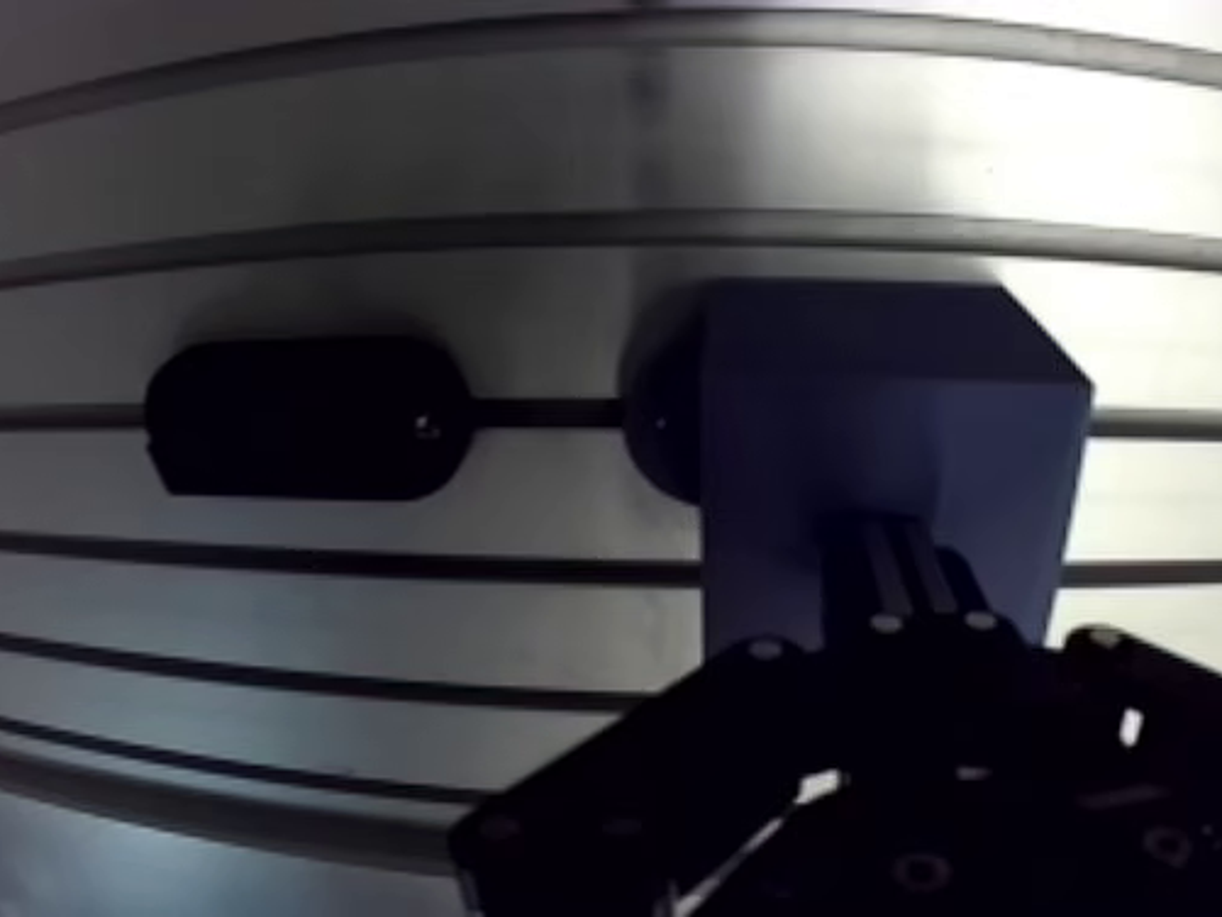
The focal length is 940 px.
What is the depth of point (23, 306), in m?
0.234
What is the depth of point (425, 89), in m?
0.208
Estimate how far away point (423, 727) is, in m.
0.301
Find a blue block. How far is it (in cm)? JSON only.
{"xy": [898, 398], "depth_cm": 17.0}
